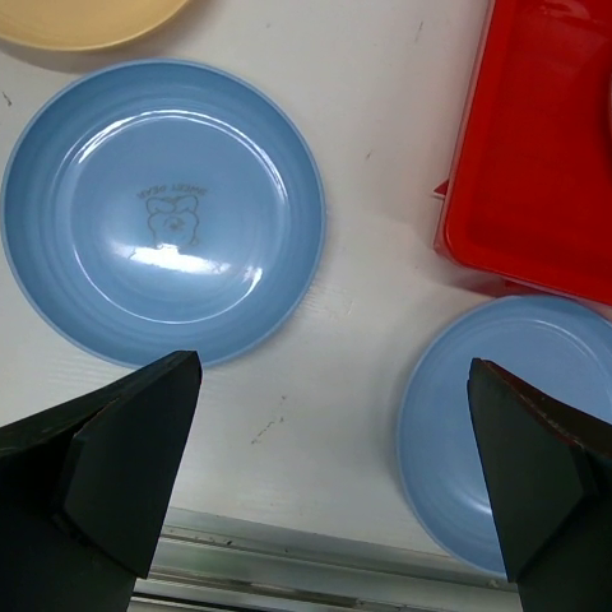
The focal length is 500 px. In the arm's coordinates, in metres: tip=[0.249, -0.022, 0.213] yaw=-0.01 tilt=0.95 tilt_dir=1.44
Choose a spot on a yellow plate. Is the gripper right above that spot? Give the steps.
Yellow plate: pixel (42, 24)
Spot straight below the gripper: (294, 350)
Gap right in the picture ≈ -0.166 m
Gap up in the picture ≈ 0.210 m
Picture right, in the arm's axes = (cos(yaw), sin(yaw)) = (cos(-0.01), sin(-0.01)) = (1.000, -0.010)
Picture up, in the arm's axes = (-sin(yaw), cos(yaw)) = (0.010, 1.000)
Move = gap right × picture right + gap up × picture up = -0.166 × (1.000, -0.010) + 0.210 × (0.010, 1.000) = (-0.164, 0.212) m
Goal = tip + move = (0.249, -0.022) + (-0.164, 0.212) = (0.085, 0.190) m
Distance to move = √((-0.164)² + 0.212²) = 0.268 m
Lined up (within 0.02 m)? 0.268 ≥ 0.02, so no
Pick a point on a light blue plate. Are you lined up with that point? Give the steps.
Light blue plate: pixel (165, 207)
Spot straight below the gripper: (294, 350)
Gap right in the picture ≈ -0.088 m
Gap up in the picture ≈ 0.095 m
Picture right, in the arm's axes = (cos(yaw), sin(yaw)) = (cos(-0.01), sin(-0.01)) = (1.000, -0.010)
Picture up, in the arm's axes = (-sin(yaw), cos(yaw)) = (0.010, 1.000)
Move = gap right × picture right + gap up × picture up = -0.088 × (1.000, -0.010) + 0.095 × (0.010, 1.000) = (-0.087, 0.096) m
Goal = tip + move = (0.249, -0.022) + (-0.087, 0.096) = (0.162, 0.074) m
Distance to move = √((-0.087)² + 0.096²) = 0.130 m
Lined up (within 0.02 m)? 0.130 ≥ 0.02, so no
